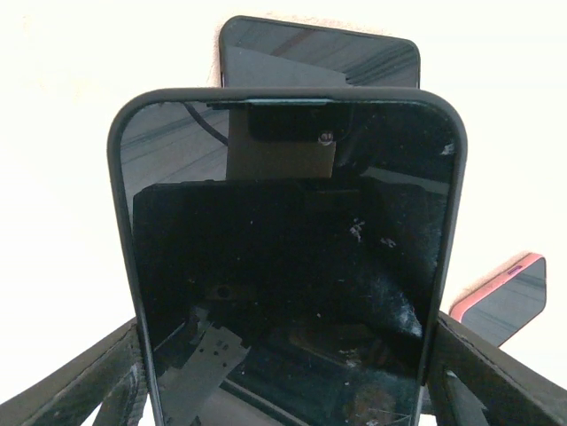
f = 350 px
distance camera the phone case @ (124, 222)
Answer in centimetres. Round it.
8 cm
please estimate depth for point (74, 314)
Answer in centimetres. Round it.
18 cm
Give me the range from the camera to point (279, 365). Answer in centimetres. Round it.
9 cm
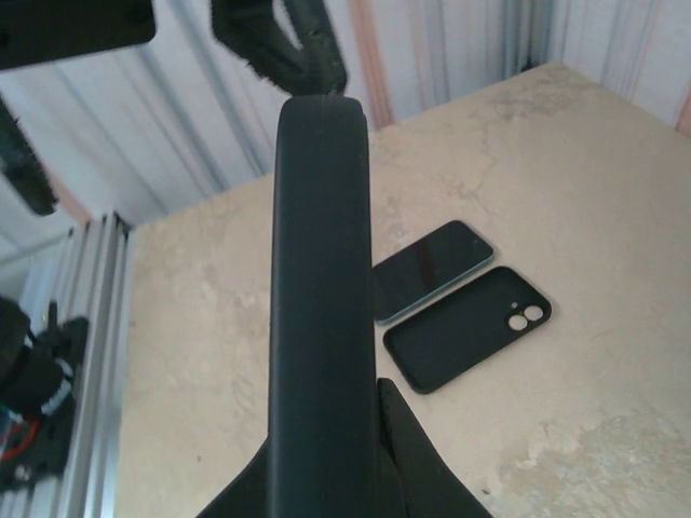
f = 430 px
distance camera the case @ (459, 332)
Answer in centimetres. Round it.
40 cm
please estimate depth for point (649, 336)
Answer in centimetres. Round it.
36 cm
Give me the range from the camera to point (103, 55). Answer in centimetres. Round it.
55 cm
